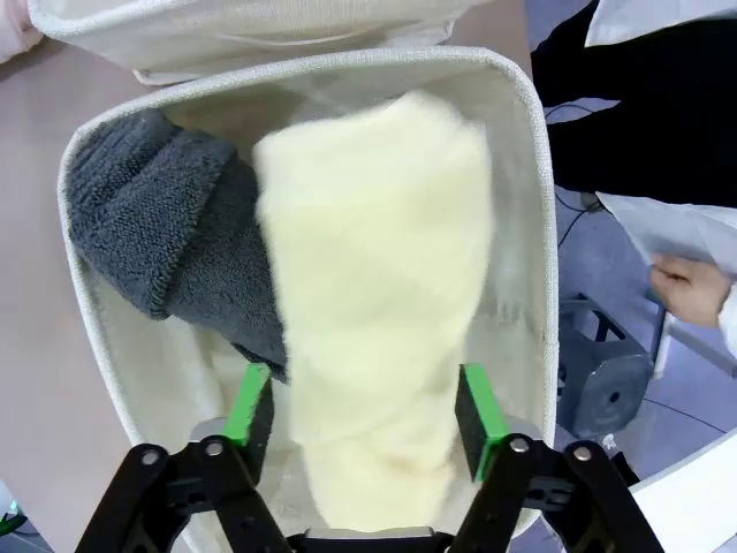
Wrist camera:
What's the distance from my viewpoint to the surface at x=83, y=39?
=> 12 cm
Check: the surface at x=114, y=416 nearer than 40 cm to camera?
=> Yep
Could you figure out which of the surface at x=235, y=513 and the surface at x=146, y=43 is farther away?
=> The surface at x=146, y=43
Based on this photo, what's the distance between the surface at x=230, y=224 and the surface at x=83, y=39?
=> 11 cm
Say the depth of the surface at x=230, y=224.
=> 16 cm
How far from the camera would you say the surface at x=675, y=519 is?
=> 50 cm
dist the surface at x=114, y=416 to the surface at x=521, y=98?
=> 37 cm
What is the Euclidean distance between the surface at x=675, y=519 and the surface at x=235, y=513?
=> 79 cm
